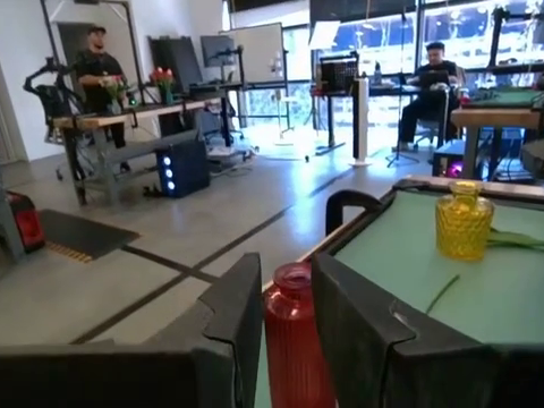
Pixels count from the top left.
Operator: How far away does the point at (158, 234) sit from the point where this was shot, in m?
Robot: 2.717 m
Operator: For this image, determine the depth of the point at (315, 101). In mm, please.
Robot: 4963 mm
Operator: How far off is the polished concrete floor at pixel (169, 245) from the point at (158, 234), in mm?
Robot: 233 mm
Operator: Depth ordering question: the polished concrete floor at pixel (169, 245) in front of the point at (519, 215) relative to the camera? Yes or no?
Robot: No
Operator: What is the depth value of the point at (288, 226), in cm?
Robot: 273.0 cm
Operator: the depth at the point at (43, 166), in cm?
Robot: 504.1 cm
